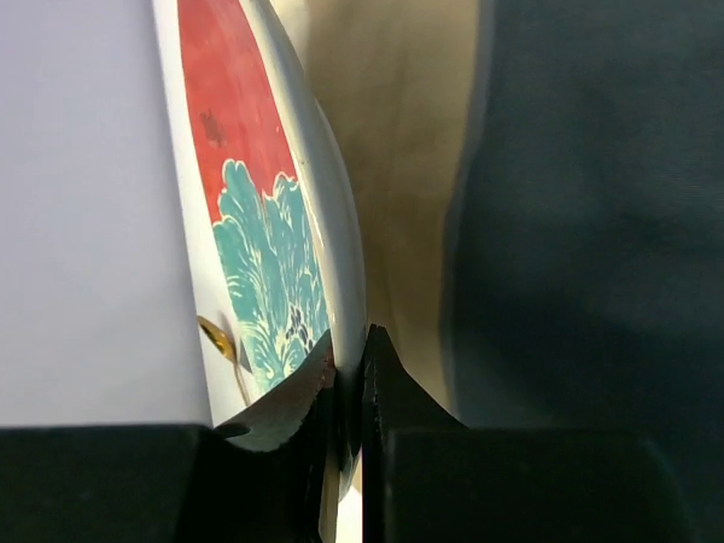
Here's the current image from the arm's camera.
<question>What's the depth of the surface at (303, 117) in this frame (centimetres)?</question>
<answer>About 11.8 centimetres</answer>
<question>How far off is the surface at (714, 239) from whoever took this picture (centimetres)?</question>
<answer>About 11.7 centimetres</answer>
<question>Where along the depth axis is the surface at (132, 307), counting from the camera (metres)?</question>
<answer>About 0.680 metres</answer>
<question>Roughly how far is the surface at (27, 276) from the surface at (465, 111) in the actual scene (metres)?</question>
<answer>About 0.634 metres</answer>
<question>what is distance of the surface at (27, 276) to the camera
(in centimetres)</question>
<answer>About 60.8 centimetres</answer>
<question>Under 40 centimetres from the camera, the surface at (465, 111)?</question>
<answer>Yes</answer>
